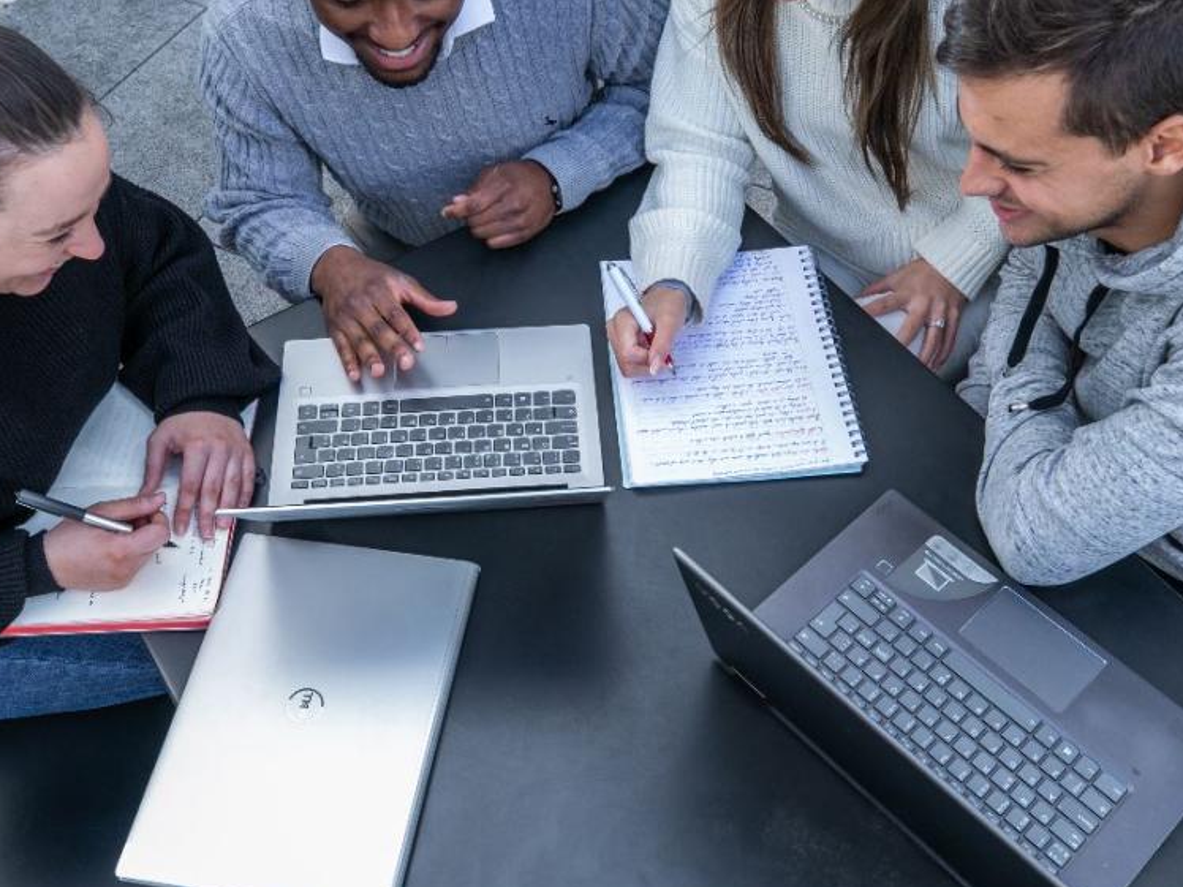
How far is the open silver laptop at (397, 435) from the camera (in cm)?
134.2
